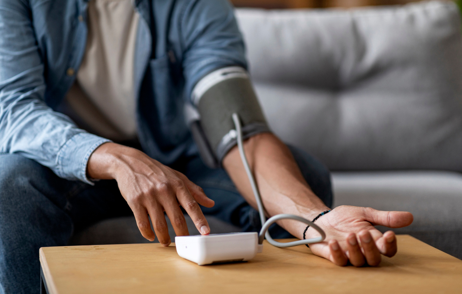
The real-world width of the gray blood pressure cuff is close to 14.7 cm.
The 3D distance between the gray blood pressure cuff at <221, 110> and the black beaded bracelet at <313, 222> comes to 29.2 cm.
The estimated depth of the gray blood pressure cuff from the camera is 92.6 cm.
